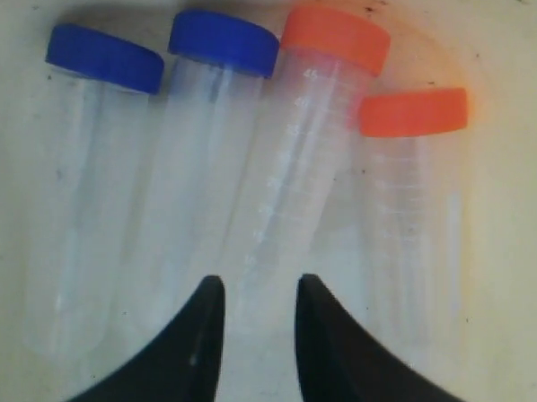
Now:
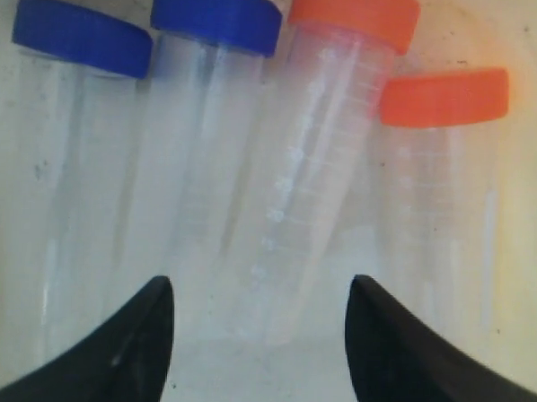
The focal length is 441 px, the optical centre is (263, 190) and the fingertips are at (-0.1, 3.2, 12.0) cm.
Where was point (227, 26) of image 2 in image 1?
[233, 51]
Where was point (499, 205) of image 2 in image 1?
[463, 205]
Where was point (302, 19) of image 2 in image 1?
[290, 45]
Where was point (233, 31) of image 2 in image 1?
[237, 56]
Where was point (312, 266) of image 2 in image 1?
[300, 257]
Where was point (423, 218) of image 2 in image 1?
[397, 216]
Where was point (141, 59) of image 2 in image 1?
[154, 78]
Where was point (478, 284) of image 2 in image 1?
[447, 277]
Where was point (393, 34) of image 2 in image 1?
[367, 59]
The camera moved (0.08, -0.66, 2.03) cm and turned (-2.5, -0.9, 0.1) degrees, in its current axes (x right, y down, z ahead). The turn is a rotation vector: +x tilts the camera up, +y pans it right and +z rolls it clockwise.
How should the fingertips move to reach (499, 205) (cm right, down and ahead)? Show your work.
Same point in image 1: (463, 205)
Lens distortion: small
Corrected for the turn = (463, 205) rotated by (2.5, 0.9, -0.1) degrees = (471, 185)
Parallax in x = 471 - 499 = -28 px
Pixels from centre = 471 - 263 = 208 px
Depth = (focal length × move right - pixels from centre × move ahead) / parallax = (441 × 0.08 - 208 × 2.03) / (-28) = (35.28 - 422.24) / (-28) = -386.96 / (-28) = 13.8 cm
Right of the camera = (x - centre x) × depth / focal length = (499 - 263) × 13.8 / 441 = 7.4 cm
Down from the camera = (y - centre y) × depth / focal length = (205 - 190) × 13.8 / 441 = 0.5 cm
Offset = (right, down, depth) - fingertips = (7.4, 0.5, 13.8) - (-0.1, 3.2, 12.0) = (7.5, -2.7, 1.8) cm
Is that point where the fingertips would close? no
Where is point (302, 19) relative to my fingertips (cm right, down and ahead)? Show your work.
Same point in image 1: (290, 45)
Lens distortion: small
Corrected for the turn = (290, 45) rotated by (2.5, 0.9, -0.1) degrees = (297, 23)
Parallax in x = 297 - 302 = -5 px, too small to triangulate
Estimated depth ≈ 11.7 cm
Right of the camera = (x - centre x) × depth / focal length = (302 - 263) × 11.7 / 441 = 1.0 cm
Down from the camera = (y - centre y) × depth / focal length = (19 - 190) × 11.7 / 441 = -4.5 cm
Offset = (right, down, depth) - fingertips = (1.0, -4.5, 11.7) - (-0.1, 3.2, 12.0) = (1.1, -7.7, -0.3) cm
Is that point where the fingertips would close? no
